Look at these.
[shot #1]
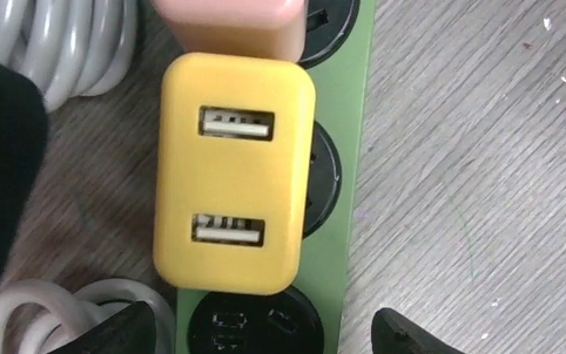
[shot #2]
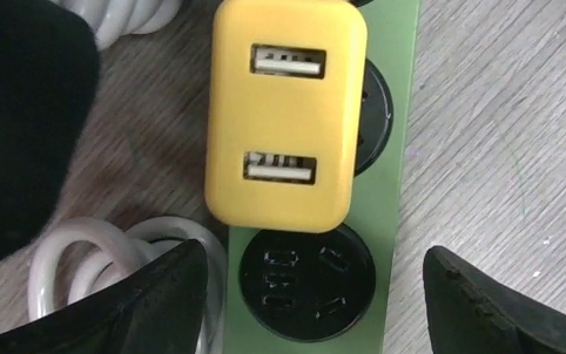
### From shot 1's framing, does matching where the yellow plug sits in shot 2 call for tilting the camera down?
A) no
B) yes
B

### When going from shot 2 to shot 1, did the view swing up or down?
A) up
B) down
A

